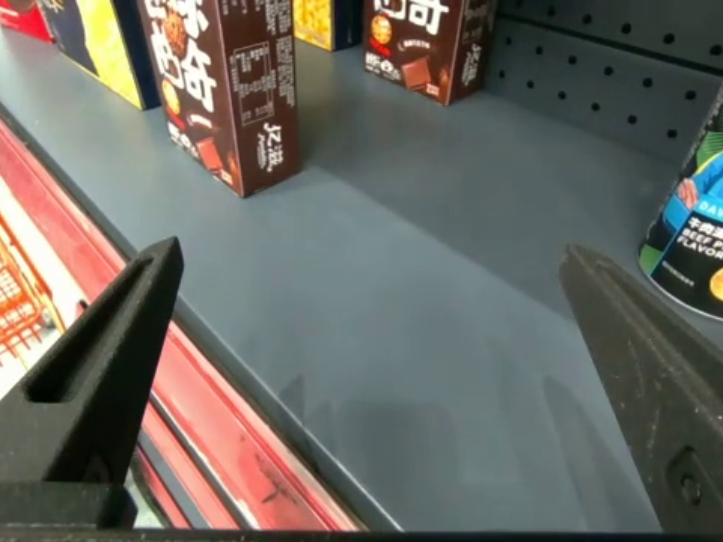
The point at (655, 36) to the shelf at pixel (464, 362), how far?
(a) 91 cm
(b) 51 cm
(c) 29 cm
c
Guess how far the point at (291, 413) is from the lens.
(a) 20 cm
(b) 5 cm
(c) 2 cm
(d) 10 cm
a
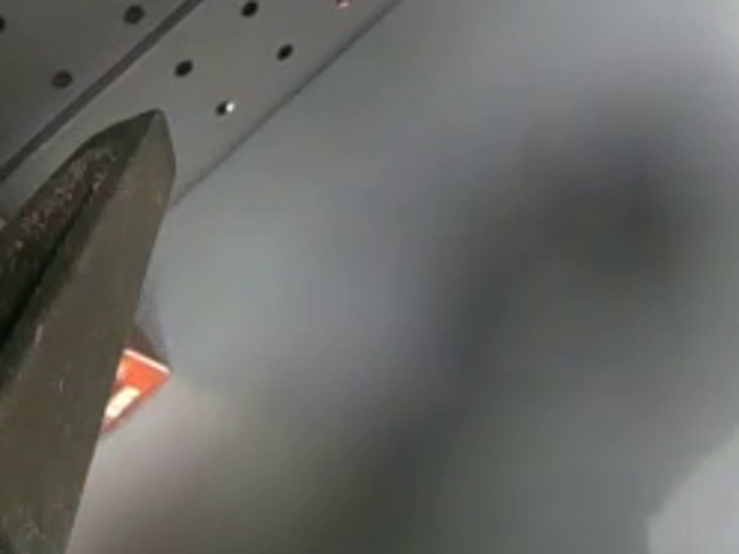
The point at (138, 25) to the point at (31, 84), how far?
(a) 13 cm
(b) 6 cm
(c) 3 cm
c
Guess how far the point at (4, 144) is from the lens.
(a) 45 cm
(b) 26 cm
b
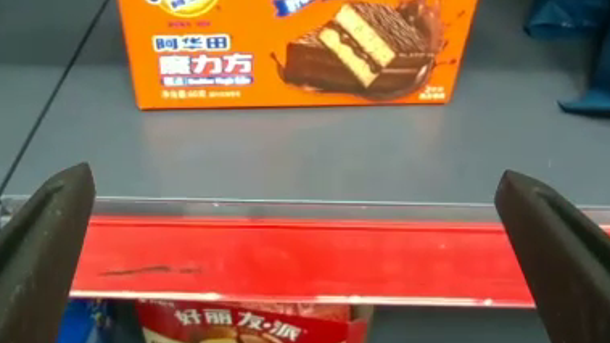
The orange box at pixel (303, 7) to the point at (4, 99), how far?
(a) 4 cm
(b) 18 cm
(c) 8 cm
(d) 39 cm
b
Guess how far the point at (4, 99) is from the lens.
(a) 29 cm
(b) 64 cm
a
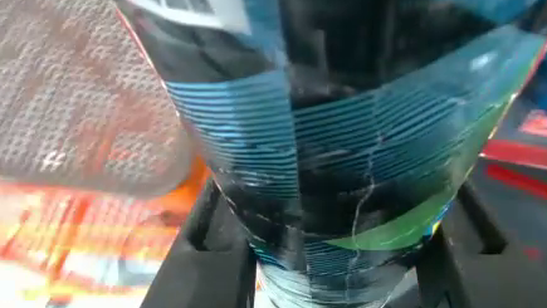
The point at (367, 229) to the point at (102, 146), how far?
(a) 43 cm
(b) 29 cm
a
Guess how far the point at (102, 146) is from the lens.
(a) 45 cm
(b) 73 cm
a
